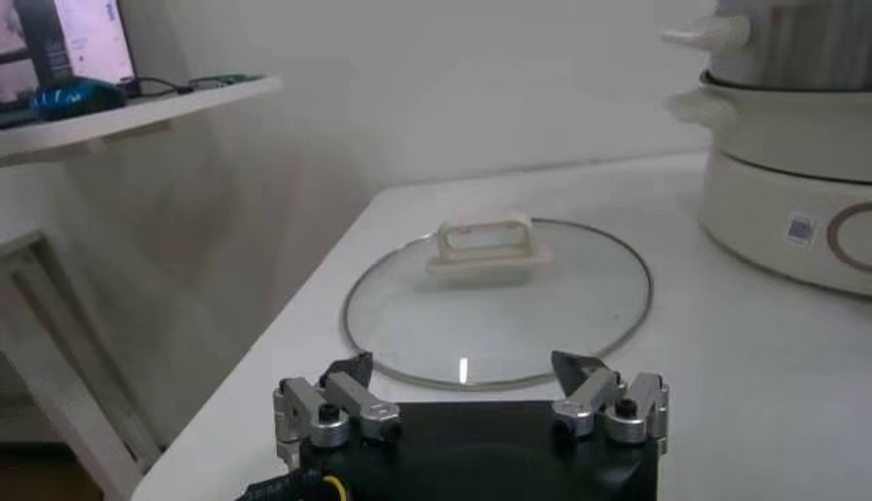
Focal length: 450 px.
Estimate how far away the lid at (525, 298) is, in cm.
39.8
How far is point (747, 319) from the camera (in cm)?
32.7
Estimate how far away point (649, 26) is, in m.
0.615
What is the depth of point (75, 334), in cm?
104.2
